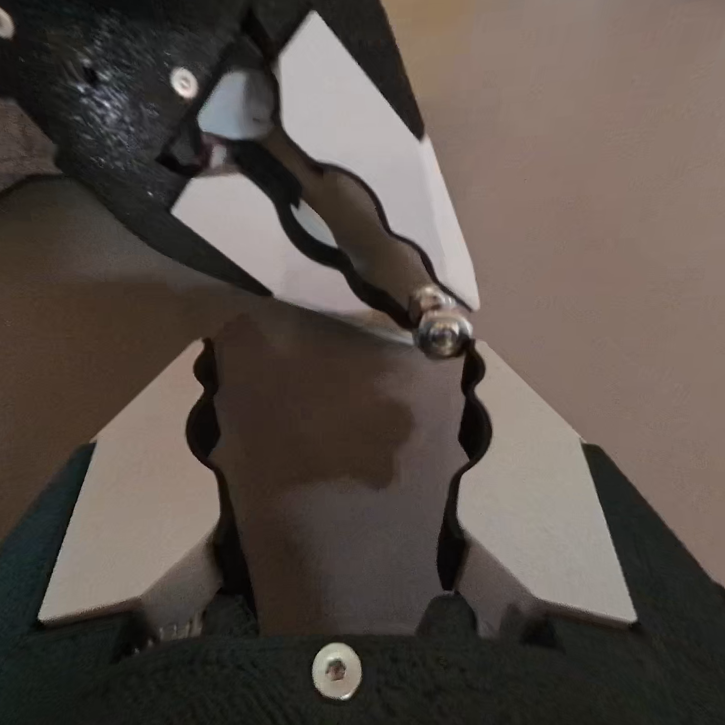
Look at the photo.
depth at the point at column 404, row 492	15.9 cm
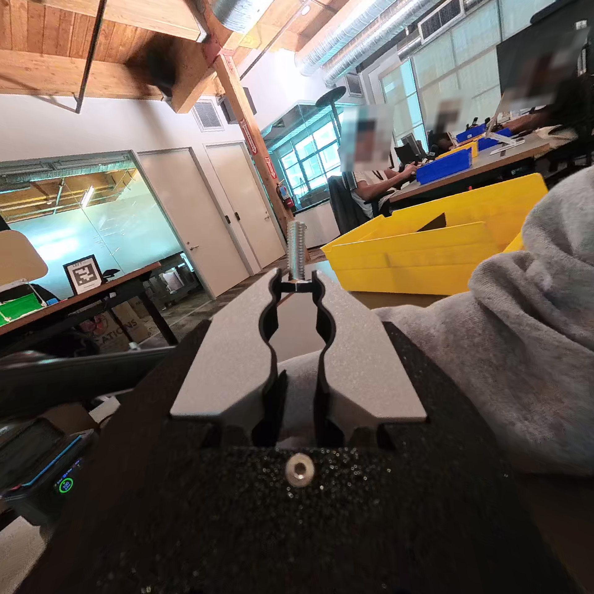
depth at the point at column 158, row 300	462.4 cm
